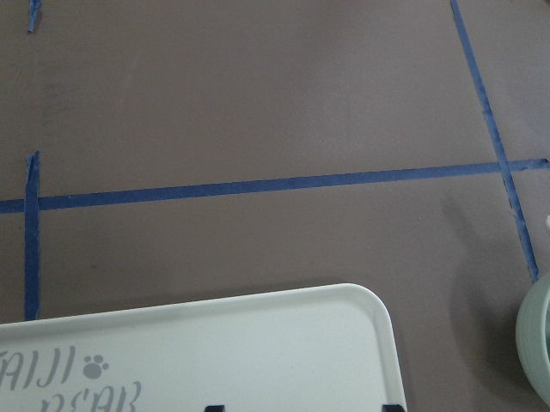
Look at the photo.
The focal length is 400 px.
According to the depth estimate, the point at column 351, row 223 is 0.33m from the camera.
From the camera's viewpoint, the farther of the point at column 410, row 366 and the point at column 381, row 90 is the point at column 381, row 90.
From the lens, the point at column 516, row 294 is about 0.34m away.
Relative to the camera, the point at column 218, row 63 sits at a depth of 0.35m.
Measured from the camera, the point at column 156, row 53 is 0.34m away.
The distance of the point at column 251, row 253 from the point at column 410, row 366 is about 0.15m.
